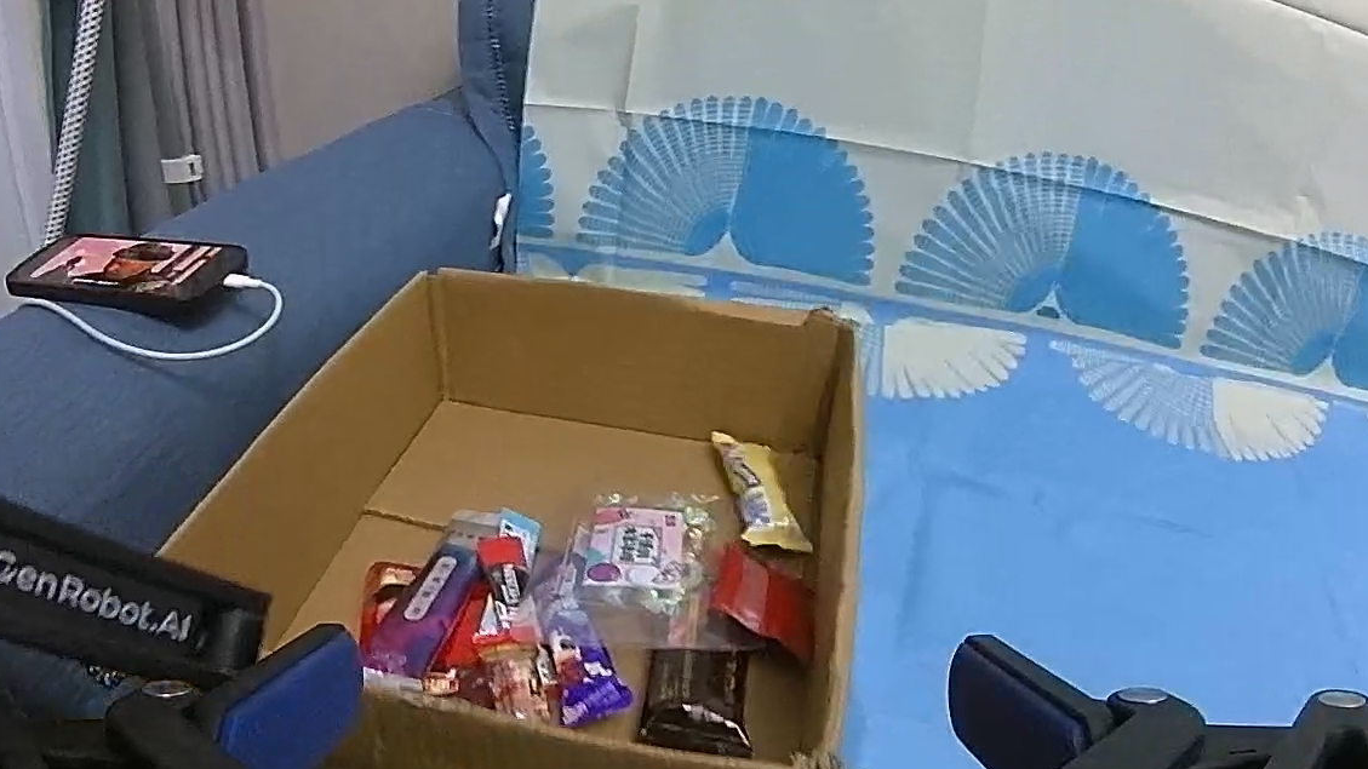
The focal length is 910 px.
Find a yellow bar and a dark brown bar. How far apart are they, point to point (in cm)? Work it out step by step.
Yellow bar: pixel (760, 506), depth: about 50.9 cm
Dark brown bar: pixel (697, 698), depth: about 39.5 cm
Difference across the image: about 8.6 cm
Depth difference = 50.9 - 39.5 = 11.4 cm
Total distance = sqrt(difference across the image^2 + depth difference^2) = sqrt(8.6^2 + 11.4^2) = 14.3 cm
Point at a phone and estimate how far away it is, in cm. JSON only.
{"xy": [127, 268], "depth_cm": 48.6}
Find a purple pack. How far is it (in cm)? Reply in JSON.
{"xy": [424, 601], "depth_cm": 43.4}
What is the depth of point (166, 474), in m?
0.435
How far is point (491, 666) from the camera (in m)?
0.413
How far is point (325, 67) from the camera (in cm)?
108.4
